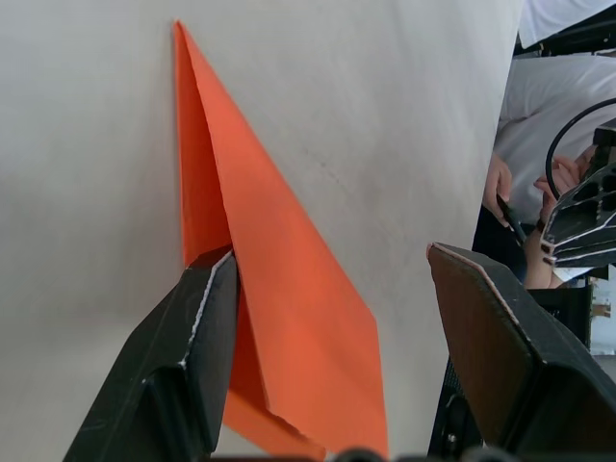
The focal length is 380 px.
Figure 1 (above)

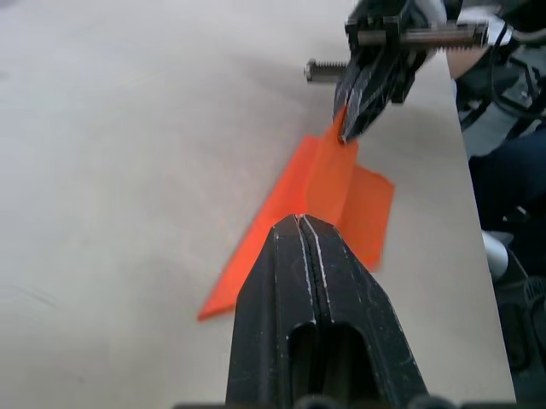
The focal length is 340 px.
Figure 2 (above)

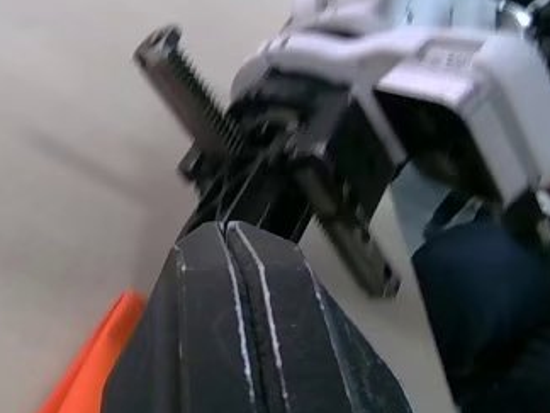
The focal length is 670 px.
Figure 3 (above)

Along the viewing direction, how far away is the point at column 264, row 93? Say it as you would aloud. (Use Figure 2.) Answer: ten inches
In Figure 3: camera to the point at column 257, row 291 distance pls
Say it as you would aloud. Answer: three inches
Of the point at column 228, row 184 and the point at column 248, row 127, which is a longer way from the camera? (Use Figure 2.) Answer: the point at column 248, row 127
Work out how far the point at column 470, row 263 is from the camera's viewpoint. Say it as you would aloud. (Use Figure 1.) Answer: three inches
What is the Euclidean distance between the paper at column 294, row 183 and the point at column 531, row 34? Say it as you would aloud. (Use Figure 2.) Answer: ten inches
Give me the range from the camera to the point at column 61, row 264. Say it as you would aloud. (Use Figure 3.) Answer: eight inches
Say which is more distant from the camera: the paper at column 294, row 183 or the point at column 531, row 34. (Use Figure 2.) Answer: the point at column 531, row 34
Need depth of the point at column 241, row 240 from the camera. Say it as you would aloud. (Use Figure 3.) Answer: three inches
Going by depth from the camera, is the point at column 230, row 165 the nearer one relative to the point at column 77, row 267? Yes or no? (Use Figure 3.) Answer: no
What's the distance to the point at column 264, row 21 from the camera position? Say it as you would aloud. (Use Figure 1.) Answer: five inches
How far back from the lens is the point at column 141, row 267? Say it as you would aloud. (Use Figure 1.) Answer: three inches
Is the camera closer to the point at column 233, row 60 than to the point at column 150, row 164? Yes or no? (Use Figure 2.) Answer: no
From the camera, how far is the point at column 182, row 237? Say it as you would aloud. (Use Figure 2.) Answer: six inches
